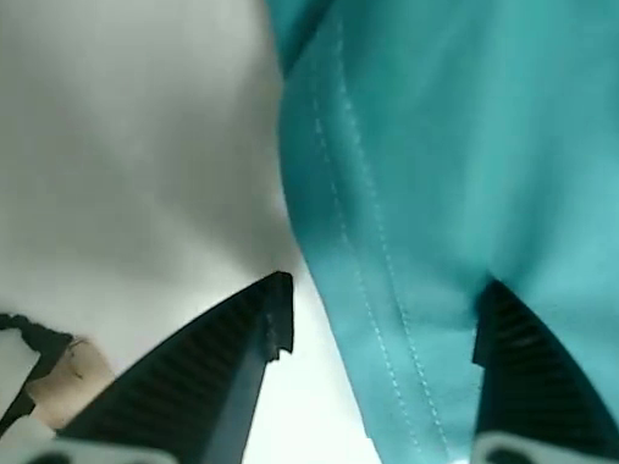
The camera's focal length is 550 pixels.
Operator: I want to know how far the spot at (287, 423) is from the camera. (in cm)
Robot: 14.1 cm
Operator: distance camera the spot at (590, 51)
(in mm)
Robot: 101 mm
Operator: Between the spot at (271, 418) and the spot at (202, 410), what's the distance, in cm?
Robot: 5.5 cm
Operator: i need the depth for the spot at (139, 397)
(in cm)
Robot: 9.2 cm
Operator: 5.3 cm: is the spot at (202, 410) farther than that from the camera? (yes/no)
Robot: yes
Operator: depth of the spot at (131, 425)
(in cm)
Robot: 8.6 cm
